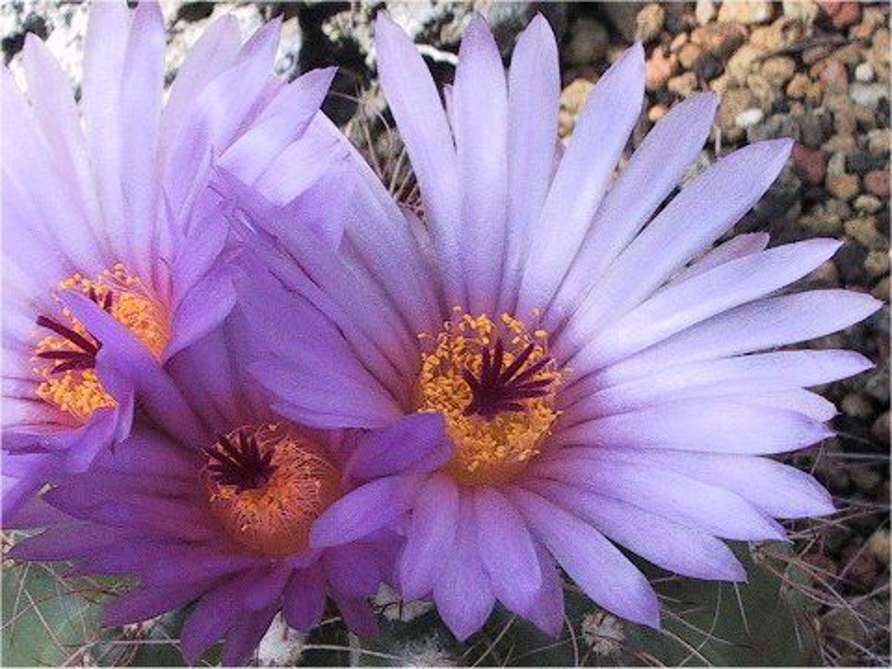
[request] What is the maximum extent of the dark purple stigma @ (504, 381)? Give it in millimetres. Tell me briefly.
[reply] Maybe 11 mm.
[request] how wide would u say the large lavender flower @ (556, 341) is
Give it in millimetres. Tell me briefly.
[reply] It measures about 72 mm.
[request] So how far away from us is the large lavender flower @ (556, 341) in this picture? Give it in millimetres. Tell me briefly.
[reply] That's 252 mm.
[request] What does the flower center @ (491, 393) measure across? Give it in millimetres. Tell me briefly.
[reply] It's about 16 mm across.
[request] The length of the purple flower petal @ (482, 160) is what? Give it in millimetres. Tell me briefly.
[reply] Best guess, 33 mm.
